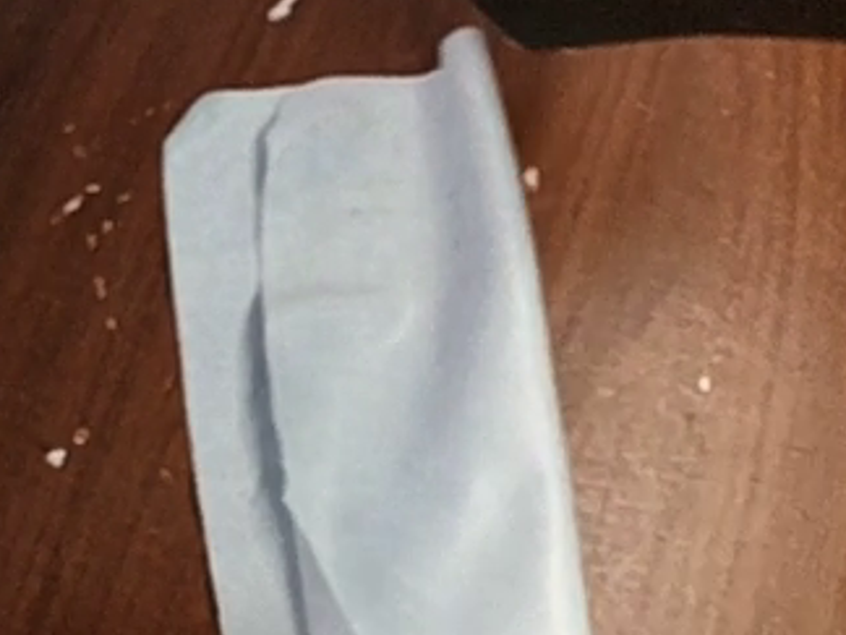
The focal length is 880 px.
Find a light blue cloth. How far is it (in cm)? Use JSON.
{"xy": [385, 484], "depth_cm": 15.9}
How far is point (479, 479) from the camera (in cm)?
16.1
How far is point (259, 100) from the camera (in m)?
0.173
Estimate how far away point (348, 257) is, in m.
0.168
